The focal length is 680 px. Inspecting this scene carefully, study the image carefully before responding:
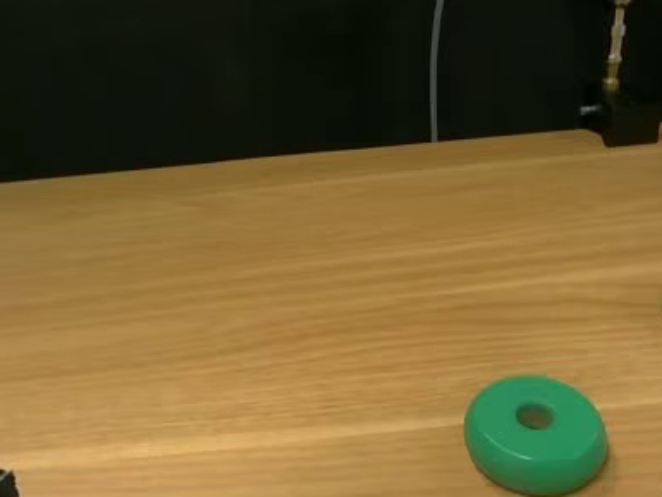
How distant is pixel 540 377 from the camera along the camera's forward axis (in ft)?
0.986

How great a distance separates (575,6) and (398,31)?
17.3 centimetres

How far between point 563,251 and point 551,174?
0.409ft

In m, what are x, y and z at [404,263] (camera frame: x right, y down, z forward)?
(0.047, 0.010, 0.434)

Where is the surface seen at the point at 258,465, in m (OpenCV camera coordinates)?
(-0.032, 0.096, 0.294)

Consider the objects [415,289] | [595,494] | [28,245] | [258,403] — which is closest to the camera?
[595,494]

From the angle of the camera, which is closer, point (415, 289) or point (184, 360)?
point (184, 360)

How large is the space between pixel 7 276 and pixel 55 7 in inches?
11.68

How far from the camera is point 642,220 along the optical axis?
0.458 meters

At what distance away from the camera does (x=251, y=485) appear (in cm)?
28.4

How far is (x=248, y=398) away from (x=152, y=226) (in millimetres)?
223

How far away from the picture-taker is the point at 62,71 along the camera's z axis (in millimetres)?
657

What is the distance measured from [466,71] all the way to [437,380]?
1.420 ft

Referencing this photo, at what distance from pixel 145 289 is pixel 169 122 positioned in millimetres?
302

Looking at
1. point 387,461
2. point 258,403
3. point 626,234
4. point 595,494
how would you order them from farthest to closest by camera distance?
point 626,234
point 258,403
point 387,461
point 595,494

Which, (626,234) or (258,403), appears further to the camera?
(626,234)

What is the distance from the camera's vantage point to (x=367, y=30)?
65.9 cm

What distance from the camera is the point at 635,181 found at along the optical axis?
514 mm

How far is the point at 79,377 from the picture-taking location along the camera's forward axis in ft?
1.176

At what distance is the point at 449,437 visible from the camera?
0.299 m

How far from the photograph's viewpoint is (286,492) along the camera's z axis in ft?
0.917

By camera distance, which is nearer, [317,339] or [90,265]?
[317,339]

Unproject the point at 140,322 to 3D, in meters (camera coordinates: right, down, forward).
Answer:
(-0.114, 0.044, 0.400)
